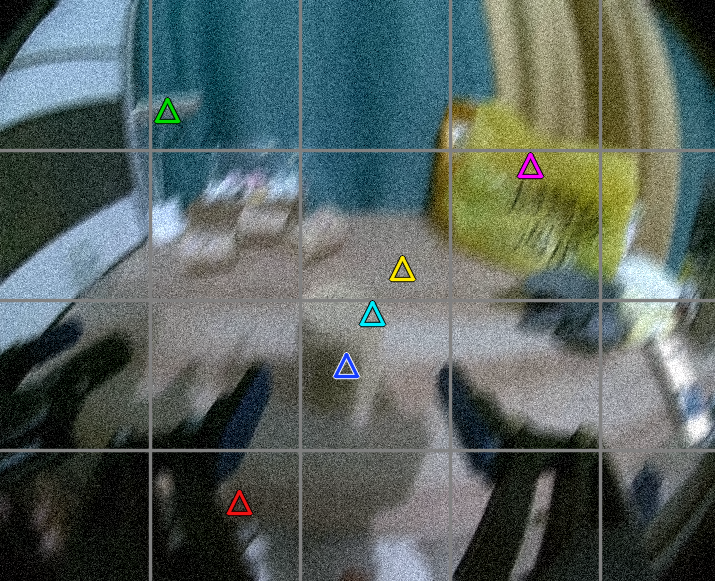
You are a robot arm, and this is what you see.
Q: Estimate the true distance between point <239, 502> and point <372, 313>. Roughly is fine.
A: approximately 16 cm
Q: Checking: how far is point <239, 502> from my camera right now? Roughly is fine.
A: approximately 13 cm
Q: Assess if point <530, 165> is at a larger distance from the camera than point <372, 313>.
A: yes
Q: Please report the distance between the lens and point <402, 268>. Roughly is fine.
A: approximately 38 cm
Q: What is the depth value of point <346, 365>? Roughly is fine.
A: approximately 17 cm
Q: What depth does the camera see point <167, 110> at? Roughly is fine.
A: approximately 37 cm
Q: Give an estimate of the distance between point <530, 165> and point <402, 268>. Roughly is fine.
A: approximately 26 cm
